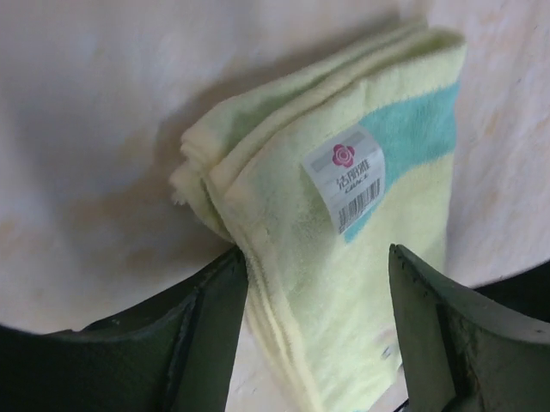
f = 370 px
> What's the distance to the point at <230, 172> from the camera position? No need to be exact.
12 cm
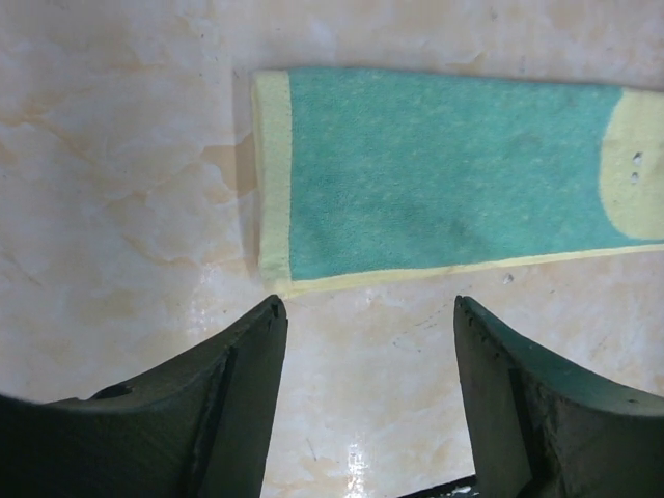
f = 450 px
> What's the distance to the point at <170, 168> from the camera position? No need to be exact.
23 cm
